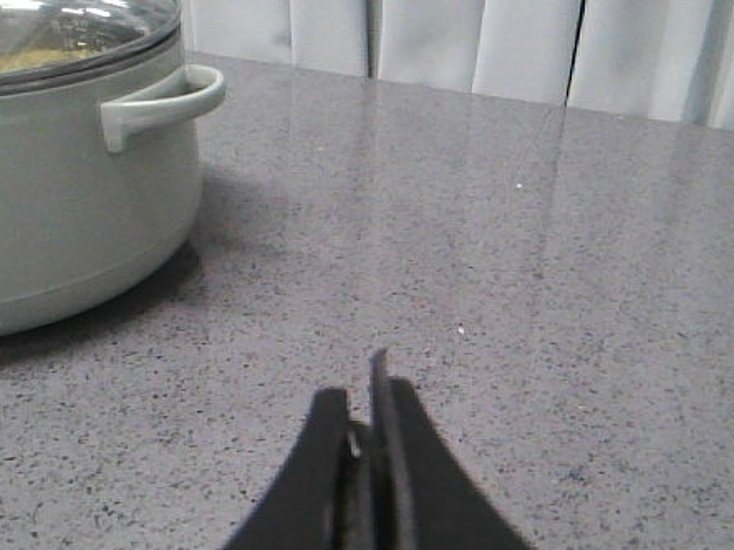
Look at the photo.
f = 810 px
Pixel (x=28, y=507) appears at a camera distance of 0.324m.
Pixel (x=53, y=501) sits 0.327m from the camera.
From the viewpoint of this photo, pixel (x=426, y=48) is 0.797m away.
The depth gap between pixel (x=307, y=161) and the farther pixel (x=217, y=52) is 0.240m.
